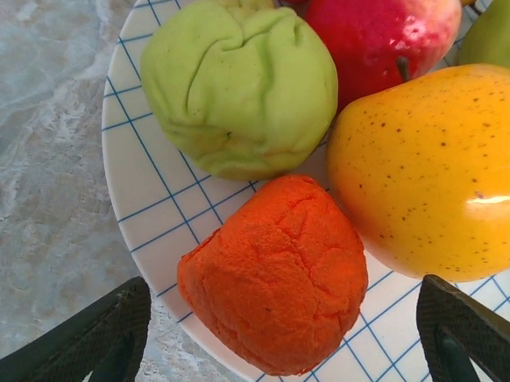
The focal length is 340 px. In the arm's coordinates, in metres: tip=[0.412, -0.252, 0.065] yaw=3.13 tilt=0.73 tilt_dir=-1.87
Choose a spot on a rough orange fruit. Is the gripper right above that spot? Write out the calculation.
Rough orange fruit: at (276, 272)
Where the gripper would land: (284, 295)
Gap right in the picture ≈ -0.003 m
Gap up in the picture ≈ 0.007 m
Picture right, in the arm's axes = (cos(yaw), sin(yaw)) = (cos(3.13), sin(3.13)) = (-1.000, 0.012)
Picture up, in the arm's axes = (-sin(yaw), cos(yaw)) = (-0.012, -1.000)
Move = gap right · picture right + gap up · picture up = -0.003 · (-1.000, 0.012) + 0.007 · (-0.012, -1.000) = (0.003, -0.007) m
Target = tip + move = (0.412, -0.252) + (0.003, -0.007) = (0.415, -0.259) m
Distance to move = √(0.003² + (-0.007)²) = 0.008 m
Lined up (within 0.02 m)? 0.008 < 0.02, so yes
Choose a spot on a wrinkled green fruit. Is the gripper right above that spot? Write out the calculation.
Wrinkled green fruit: at (237, 79)
Where the gripper would land: (284, 295)
Gap right in the picture ≈ -0.015 m
Gap up in the picture ≈ 0.061 m
Picture right, in the arm's axes = (cos(yaw), sin(yaw)) = (cos(3.13), sin(3.13)) = (-1.000, 0.012)
Picture up, in the arm's axes = (-sin(yaw), cos(yaw)) = (-0.012, -1.000)
Move = gap right · picture right + gap up · picture up = -0.015 · (-1.000, 0.012) + 0.061 · (-0.012, -1.000) = (0.014, -0.061) m
Target = tip + move = (0.412, -0.252) + (0.014, -0.061) = (0.426, -0.313) m
Distance to move = √(0.014² + (-0.061)²) = 0.063 m
Lined up (within 0.02 m)? 0.063 ≥ 0.02, so no
